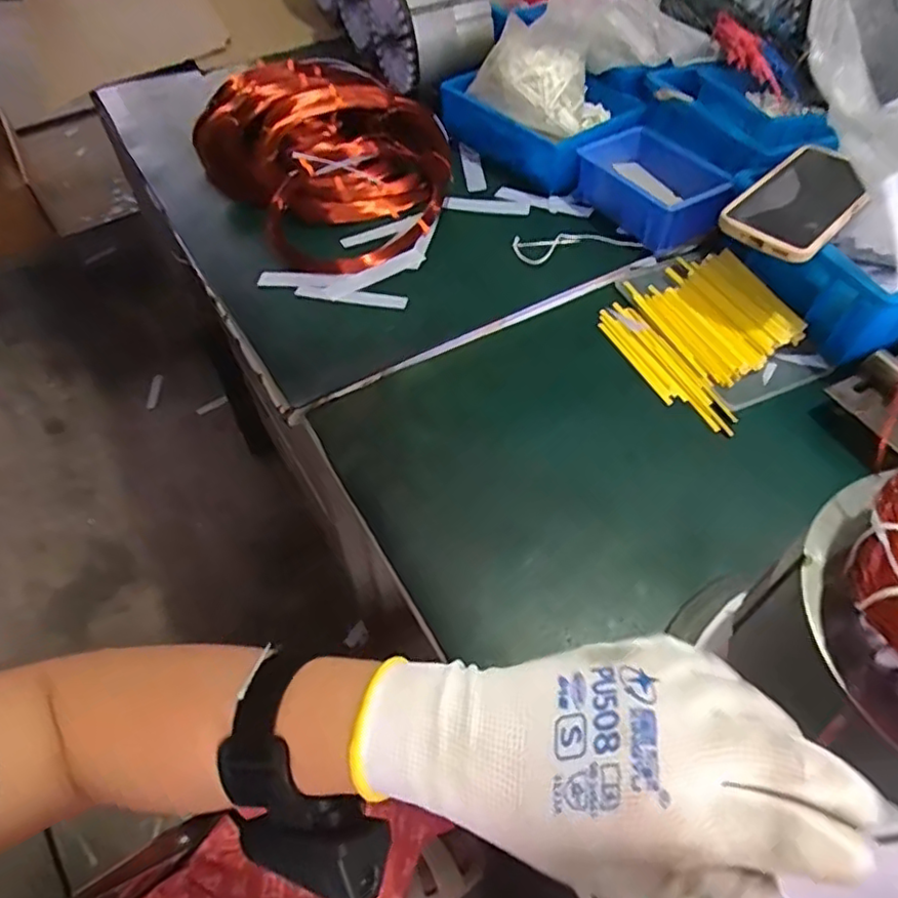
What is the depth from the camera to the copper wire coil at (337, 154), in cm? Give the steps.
Opposite edges: (193, 147), (450, 147)
Real size parallel to the image plane ≈ 28.7 cm
Size in pixels = 450 - 193 = 257 px
Focal length ≈ 630 px
Depth = focal length × real size / size in pixels = 630 × 28.7 / 257 = 70.4 cm
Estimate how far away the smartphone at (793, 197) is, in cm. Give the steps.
Opposite edges: (745, 245), (847, 159)
Real size parallel to the image plane ≈ 11.6 cm
Size in pixels = √((847 - 745)² + (245 - 159)²) = 133 px
Depth = focal length × real size / size in pixels = 630 × 11.6 / 133 = 54.9 cm
